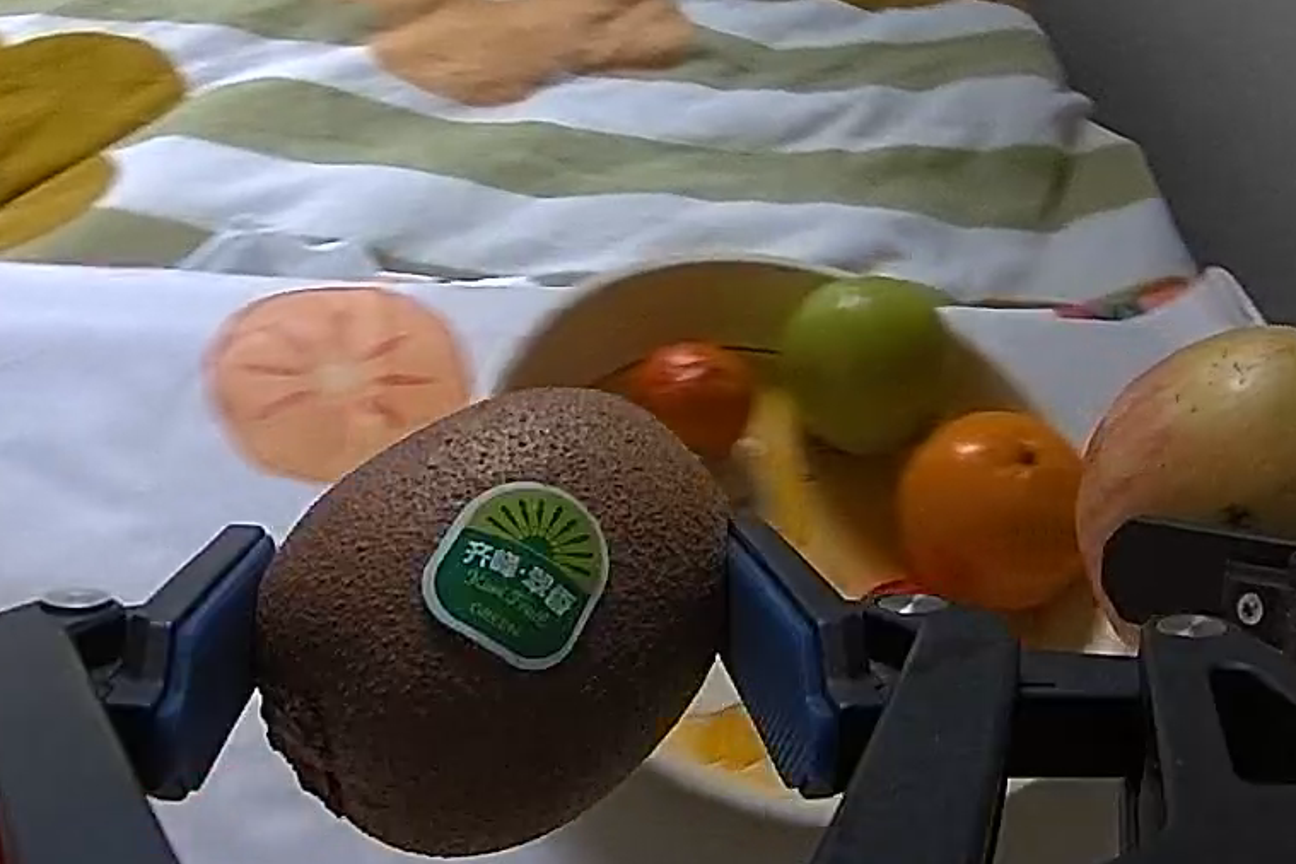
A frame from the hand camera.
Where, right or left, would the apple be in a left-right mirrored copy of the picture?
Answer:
left
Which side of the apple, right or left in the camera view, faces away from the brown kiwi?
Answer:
right
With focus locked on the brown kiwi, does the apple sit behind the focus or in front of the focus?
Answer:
behind the focus
